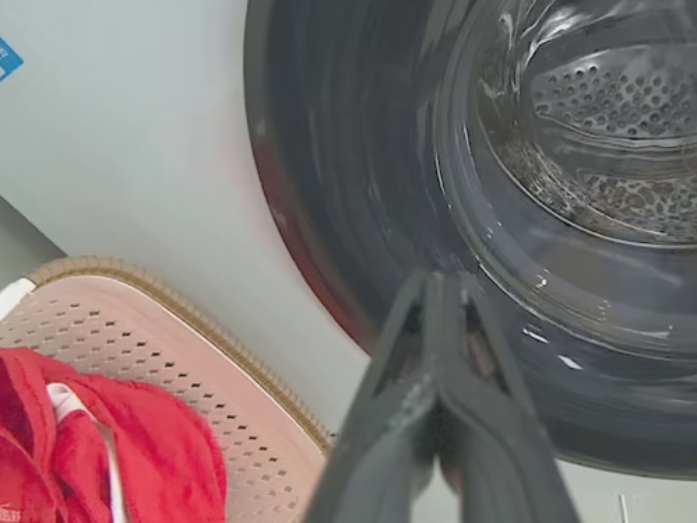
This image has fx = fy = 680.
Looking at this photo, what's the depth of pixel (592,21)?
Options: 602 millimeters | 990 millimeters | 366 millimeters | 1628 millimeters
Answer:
366 millimeters
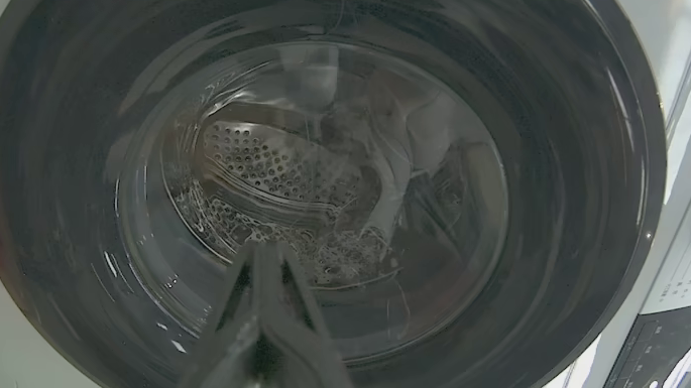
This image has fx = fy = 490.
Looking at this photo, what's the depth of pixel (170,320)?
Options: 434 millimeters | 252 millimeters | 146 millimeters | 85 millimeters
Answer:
434 millimeters
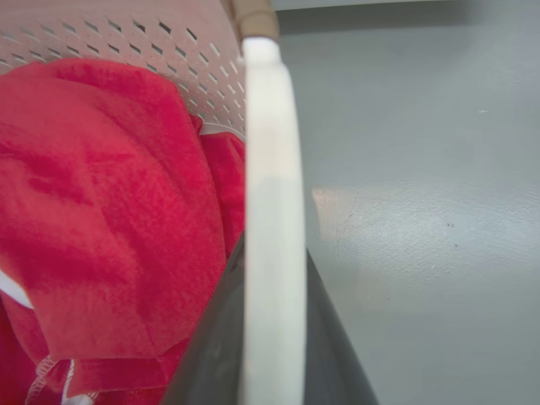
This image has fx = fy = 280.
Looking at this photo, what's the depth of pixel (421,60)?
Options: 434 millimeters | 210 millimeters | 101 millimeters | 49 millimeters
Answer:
210 millimeters
